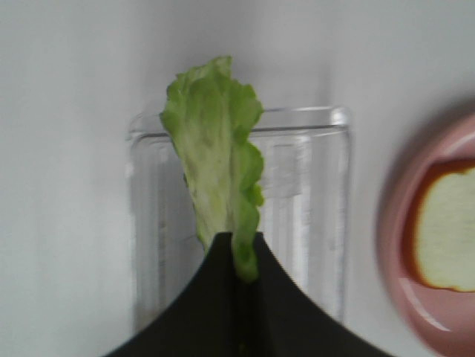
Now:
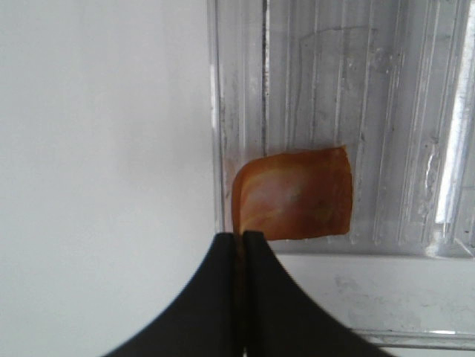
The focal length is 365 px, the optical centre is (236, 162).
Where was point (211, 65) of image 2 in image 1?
[130, 260]
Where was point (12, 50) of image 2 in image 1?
out of view
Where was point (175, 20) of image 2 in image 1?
[105, 236]
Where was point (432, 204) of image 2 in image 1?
hidden
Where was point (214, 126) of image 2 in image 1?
[133, 298]
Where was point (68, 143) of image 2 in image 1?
[23, 325]
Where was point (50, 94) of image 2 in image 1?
[11, 292]
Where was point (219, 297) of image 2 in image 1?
on the gripper
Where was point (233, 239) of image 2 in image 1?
on the gripper
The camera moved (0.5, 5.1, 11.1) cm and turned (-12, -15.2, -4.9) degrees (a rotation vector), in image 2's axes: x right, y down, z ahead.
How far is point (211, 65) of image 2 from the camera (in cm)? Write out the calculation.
Same point in image 1: (130, 260)
Lens distortion: small
Corrected for the turn = (130, 260) rotated by (12, 15.2, 4.9) degrees = (227, 174)
Shift in y = 174 - 65 = 109 px
Pixels from centre = 174 - 162 = 12 px
Depth = (focal length * move down - pixels from centre * move ahead) / shift = (365 * 5.1 - 12 * 11.1) / 109 = (1861.5 - 133.2) / 109 = 1728.3 / 109 = 15.9 cm
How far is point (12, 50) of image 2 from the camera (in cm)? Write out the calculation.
Same point in image 1: out of view, so can't triangulate
Estimated depth ~ 16.5 cm
